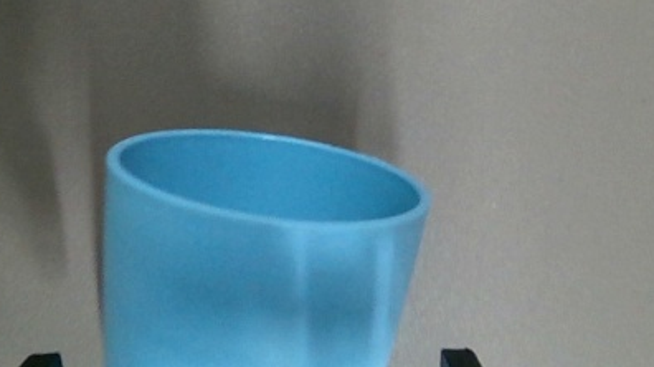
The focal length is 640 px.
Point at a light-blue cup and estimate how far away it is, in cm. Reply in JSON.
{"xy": [261, 252], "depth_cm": 12.5}
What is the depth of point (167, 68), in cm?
19.2
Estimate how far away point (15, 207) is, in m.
0.191
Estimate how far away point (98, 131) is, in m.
0.191
